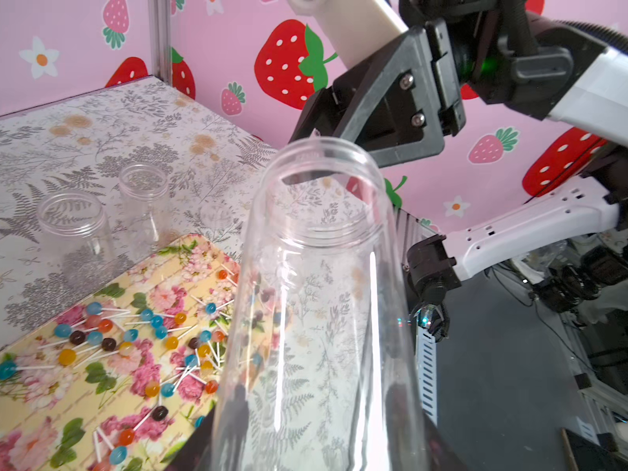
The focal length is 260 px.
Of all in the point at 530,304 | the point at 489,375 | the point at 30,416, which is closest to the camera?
the point at 30,416

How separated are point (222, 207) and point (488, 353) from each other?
0.592 m

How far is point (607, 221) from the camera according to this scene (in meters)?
0.313

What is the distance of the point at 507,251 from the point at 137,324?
507 mm

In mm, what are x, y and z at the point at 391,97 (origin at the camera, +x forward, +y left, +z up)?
(141, -41, 68)

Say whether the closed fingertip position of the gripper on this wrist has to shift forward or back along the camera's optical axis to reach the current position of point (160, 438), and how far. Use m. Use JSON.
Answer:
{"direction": "forward", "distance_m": 0.179}

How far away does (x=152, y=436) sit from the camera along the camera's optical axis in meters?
0.272

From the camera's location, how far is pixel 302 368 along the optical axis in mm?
63

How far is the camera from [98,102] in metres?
0.555

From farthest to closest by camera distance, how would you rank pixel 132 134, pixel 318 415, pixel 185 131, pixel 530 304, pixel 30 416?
1. pixel 530 304
2. pixel 185 131
3. pixel 132 134
4. pixel 30 416
5. pixel 318 415

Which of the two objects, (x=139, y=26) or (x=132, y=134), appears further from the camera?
(x=139, y=26)

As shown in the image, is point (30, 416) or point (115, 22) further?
point (115, 22)

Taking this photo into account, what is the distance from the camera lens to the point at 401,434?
0.059m

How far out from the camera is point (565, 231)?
33.7 centimetres

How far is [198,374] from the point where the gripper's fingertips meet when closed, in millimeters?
287

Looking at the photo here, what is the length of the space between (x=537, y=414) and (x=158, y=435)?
624 mm

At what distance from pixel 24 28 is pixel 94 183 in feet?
0.839

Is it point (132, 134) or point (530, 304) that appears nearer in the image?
point (132, 134)

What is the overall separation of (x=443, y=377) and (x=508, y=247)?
0.235 metres

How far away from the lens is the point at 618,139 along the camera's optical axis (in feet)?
0.720

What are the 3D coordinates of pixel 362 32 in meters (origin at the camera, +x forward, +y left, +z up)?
(0.149, -0.027, 0.106)

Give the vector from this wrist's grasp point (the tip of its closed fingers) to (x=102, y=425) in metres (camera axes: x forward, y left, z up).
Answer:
(0.171, 0.216, -0.127)

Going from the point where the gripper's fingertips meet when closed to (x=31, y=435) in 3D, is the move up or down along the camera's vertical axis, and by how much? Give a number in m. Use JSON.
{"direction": "down", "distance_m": 0.121}

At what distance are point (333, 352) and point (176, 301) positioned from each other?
361 millimetres

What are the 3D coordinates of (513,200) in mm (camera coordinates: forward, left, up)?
(630, -483, 79)

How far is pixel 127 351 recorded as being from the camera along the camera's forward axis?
1.016 feet

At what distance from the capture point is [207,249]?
43.1 cm
